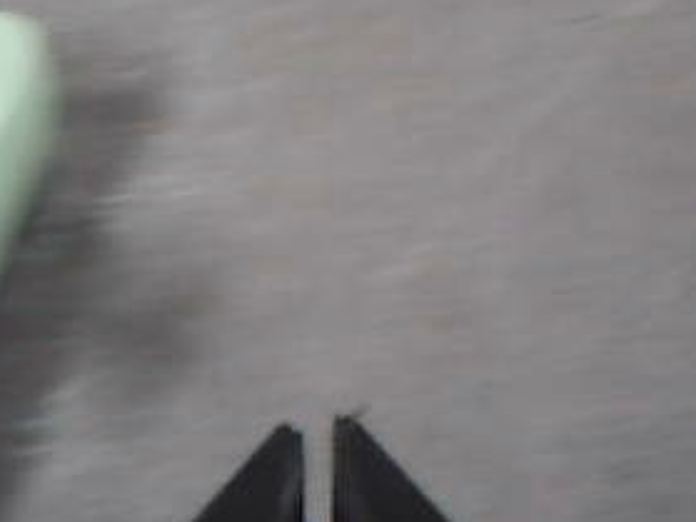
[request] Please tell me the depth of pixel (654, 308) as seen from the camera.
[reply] Somewhere near 11.9 inches.
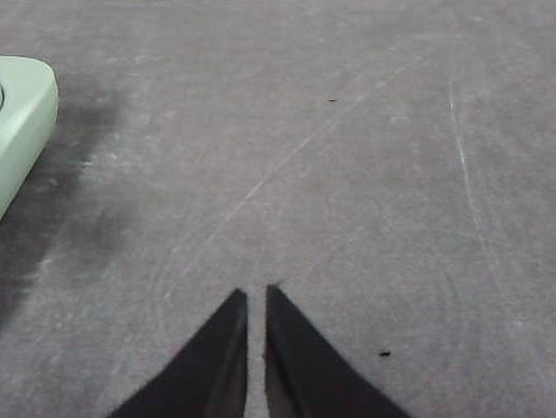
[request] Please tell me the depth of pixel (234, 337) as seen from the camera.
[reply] Somewhere near 3.9 inches.
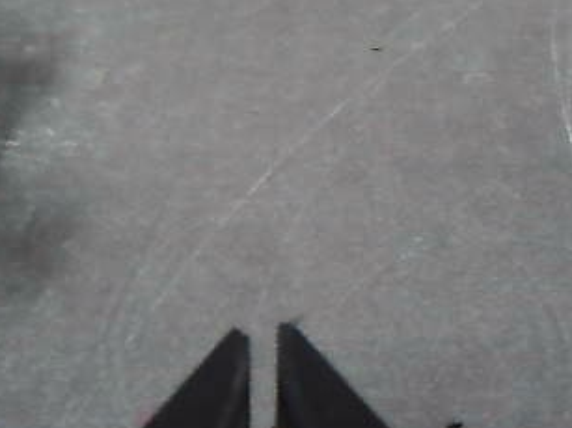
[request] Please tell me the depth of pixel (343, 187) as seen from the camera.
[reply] Somewhere near 13.7 inches.
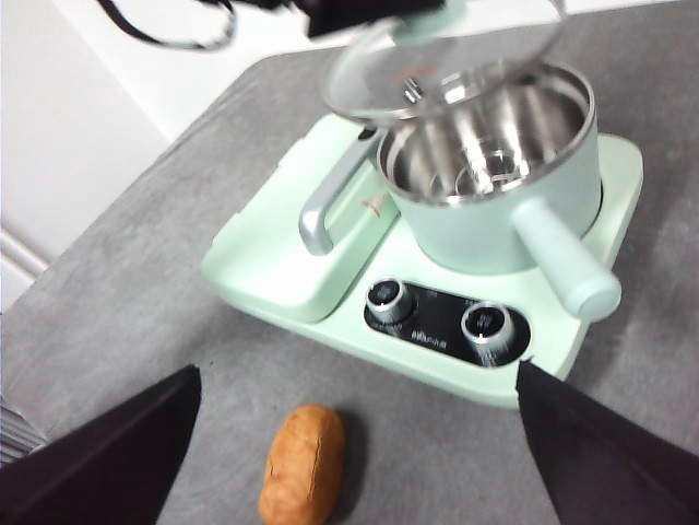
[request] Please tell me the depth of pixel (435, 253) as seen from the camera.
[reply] Somewhere near 15.5 inches.
